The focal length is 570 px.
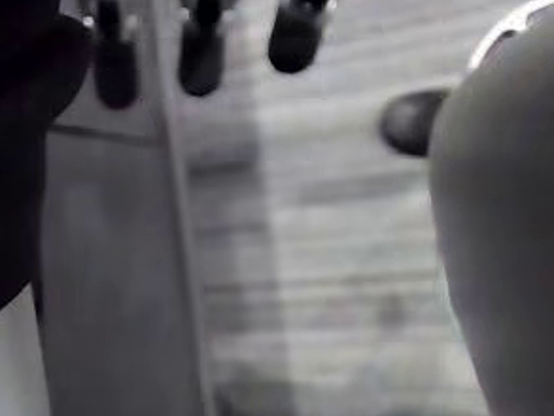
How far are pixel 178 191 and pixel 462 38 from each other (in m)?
0.301

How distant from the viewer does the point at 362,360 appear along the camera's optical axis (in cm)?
60.3

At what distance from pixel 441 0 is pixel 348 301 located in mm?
300

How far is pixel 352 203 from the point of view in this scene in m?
0.588

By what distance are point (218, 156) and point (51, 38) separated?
565mm

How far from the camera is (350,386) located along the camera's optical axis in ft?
1.999

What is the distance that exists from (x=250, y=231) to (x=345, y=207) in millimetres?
103

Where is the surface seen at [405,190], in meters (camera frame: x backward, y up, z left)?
(-0.574, 0.019, -0.119)

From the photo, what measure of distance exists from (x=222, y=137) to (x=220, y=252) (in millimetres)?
126

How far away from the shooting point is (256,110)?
1.978ft

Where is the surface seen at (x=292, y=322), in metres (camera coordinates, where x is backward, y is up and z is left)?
(-0.618, -0.117, -0.012)

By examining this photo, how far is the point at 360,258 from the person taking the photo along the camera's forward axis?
23.33 inches

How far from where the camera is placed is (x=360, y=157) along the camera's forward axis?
58.1cm

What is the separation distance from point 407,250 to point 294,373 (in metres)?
0.174

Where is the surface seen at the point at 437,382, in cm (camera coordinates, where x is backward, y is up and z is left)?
(-58.8, -16.1, -14.6)

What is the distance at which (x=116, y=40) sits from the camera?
5.61 inches

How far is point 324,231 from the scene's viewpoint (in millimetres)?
599

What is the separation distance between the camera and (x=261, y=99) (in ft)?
1.971
